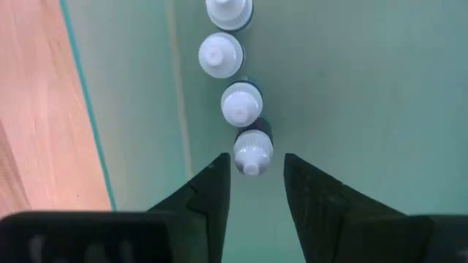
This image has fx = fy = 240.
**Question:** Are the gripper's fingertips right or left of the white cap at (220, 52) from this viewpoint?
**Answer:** Right

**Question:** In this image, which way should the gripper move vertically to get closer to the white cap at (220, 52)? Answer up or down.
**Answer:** Up

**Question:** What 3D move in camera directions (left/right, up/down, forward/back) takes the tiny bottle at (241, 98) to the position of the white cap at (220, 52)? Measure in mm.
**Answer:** 8 mm left; 15 mm up; 6 mm back

